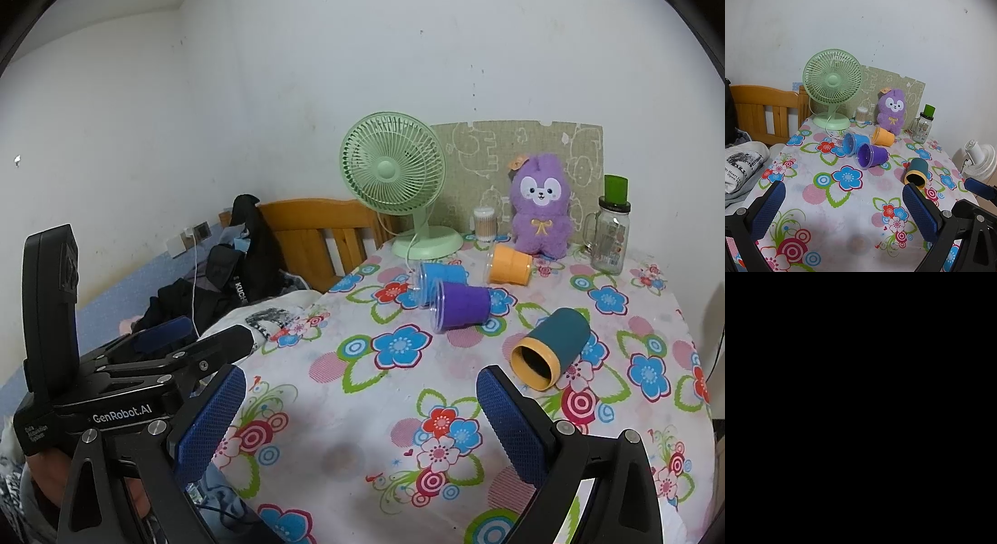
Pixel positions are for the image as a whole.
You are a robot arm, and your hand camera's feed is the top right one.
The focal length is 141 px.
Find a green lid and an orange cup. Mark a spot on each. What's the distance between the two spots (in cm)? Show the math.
Green lid: at (929, 110), depth ~ 54.8 cm
Orange cup: at (883, 136), depth ~ 51.2 cm
Difference in the image plane ~ 27.4 cm
Depth difference = 54.8 - 51.2 = 3.6 cm
Straight-line distance = sqrt(difference in the image plane**2 + depth difference**2) = sqrt(27.4**2 + 3.6**2) = 27.6 cm
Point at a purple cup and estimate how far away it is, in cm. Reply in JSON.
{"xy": [871, 155], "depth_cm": 37.3}
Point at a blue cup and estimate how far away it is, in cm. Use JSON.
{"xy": [854, 142], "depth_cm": 42.3}
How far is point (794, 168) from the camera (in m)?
0.37
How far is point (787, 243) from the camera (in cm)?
19.2
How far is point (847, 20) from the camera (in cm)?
49.0
